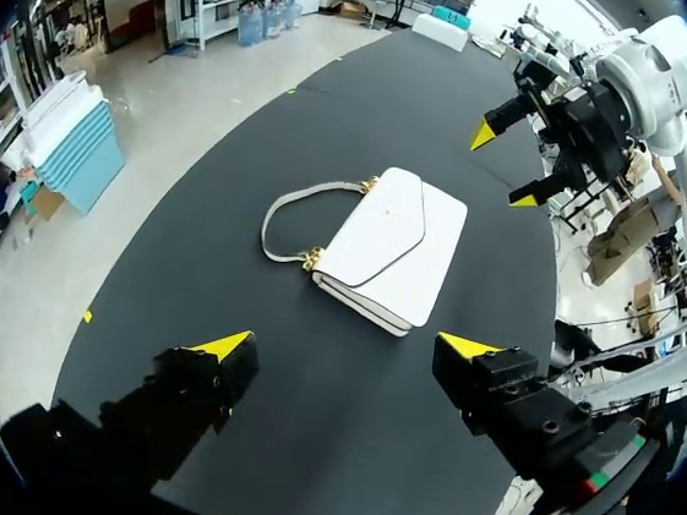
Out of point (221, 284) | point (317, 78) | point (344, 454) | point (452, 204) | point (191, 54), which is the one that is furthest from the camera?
point (191, 54)

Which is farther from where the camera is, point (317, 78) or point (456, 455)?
point (317, 78)

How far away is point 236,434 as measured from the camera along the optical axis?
0.733 feet

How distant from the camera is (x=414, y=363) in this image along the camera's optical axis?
295mm

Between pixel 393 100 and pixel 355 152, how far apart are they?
9.54 inches

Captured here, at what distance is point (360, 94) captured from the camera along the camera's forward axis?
0.521 metres

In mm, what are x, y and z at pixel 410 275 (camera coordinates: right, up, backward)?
(74, -21, -280)

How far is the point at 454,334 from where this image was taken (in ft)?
1.045

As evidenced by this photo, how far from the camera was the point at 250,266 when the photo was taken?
0.311m

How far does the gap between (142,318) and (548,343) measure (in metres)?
0.631

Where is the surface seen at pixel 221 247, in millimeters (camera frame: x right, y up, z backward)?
(-160, 12, -313)

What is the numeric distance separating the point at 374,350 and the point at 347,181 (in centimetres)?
25.2

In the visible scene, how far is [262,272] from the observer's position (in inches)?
12.24

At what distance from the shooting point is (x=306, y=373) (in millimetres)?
271

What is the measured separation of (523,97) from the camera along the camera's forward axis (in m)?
0.179

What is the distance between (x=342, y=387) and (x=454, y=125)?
24.15 inches

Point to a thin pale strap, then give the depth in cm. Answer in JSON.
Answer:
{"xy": [266, 225], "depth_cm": 33.5}

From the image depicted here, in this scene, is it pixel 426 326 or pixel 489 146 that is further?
pixel 489 146
